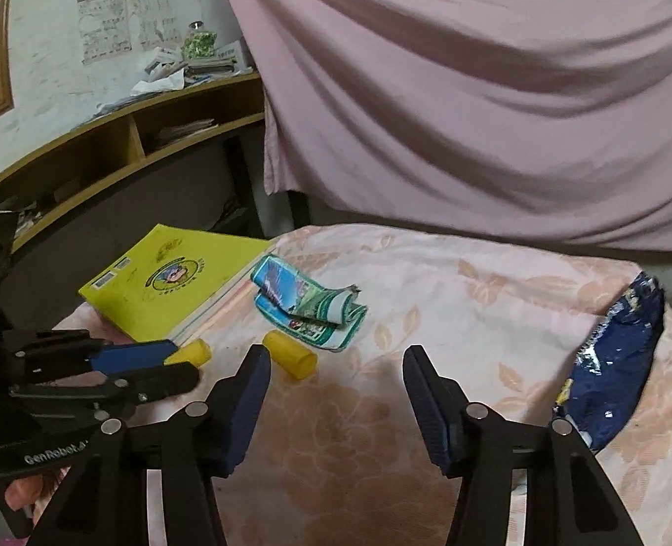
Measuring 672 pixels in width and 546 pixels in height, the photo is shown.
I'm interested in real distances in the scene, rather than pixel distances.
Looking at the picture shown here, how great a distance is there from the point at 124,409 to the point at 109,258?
3.265 feet

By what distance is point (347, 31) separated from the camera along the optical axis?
615 mm

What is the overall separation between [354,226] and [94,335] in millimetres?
249

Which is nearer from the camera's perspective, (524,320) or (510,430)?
(510,430)

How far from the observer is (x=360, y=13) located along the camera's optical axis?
1.888 ft

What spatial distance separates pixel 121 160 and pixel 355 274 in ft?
2.33

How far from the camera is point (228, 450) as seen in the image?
0.06 metres

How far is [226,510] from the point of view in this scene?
0.305ft

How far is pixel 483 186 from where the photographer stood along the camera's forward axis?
70.6 centimetres

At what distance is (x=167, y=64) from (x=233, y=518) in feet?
3.44

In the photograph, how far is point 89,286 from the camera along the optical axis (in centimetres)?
25.9

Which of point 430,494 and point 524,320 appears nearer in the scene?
point 430,494

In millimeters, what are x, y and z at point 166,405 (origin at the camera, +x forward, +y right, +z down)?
(141, -96, 75)

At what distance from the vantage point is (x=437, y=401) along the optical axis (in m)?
0.08

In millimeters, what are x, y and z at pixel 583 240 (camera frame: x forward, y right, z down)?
(620, 674, -89)

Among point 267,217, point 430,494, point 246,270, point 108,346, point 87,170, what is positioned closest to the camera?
point 430,494

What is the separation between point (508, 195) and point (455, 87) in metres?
0.31

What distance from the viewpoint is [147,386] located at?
123 millimetres

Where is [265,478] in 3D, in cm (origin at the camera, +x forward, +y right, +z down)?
(10.5, -3.0, 8.8)

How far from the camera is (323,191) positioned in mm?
915

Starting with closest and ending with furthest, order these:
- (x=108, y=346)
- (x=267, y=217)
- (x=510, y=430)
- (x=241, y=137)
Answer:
(x=510, y=430) → (x=108, y=346) → (x=241, y=137) → (x=267, y=217)

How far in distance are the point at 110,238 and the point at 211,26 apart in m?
0.84

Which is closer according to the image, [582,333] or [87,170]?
[582,333]
